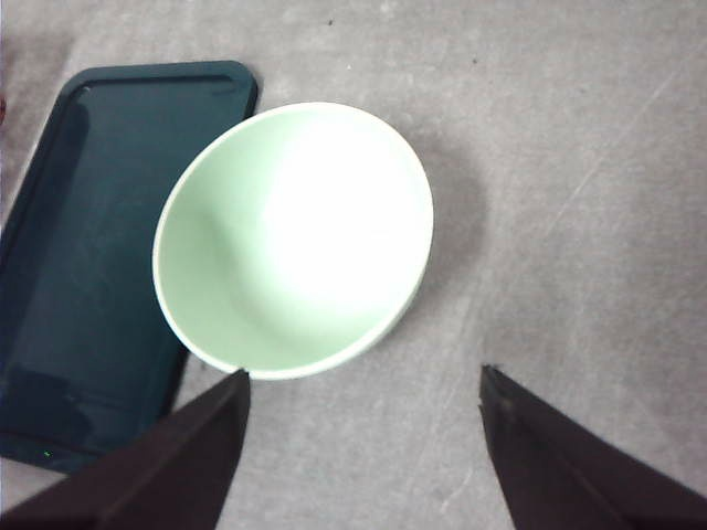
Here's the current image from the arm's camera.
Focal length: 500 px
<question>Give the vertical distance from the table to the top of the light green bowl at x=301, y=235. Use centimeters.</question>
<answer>The top of the light green bowl at x=301, y=235 is 5.5 centimeters above the table.</answer>
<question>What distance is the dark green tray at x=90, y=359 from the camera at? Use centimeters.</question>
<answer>From the viewpoint of this photo, the dark green tray at x=90, y=359 is 29.2 centimeters away.</answer>
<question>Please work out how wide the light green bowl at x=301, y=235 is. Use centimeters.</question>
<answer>For the light green bowl at x=301, y=235, the width is 13.5 centimeters.</answer>
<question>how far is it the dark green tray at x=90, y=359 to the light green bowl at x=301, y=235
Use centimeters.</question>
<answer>Going straight from the dark green tray at x=90, y=359 to the light green bowl at x=301, y=235 covers 14.2 centimeters.</answer>
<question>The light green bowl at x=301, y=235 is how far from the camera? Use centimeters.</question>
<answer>The depth of the light green bowl at x=301, y=235 is 29.3 centimeters.</answer>
